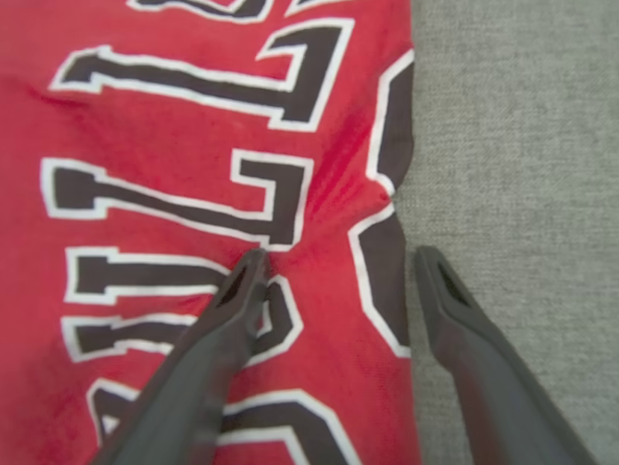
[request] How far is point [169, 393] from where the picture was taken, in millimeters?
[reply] About 66 mm
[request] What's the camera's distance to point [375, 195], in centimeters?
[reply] About 9.2 cm
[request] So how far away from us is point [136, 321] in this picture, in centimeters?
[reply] About 9.3 cm
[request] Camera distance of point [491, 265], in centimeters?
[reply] About 9.4 cm
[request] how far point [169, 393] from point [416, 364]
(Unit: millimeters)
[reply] About 58 mm
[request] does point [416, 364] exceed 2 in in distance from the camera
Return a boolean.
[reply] True
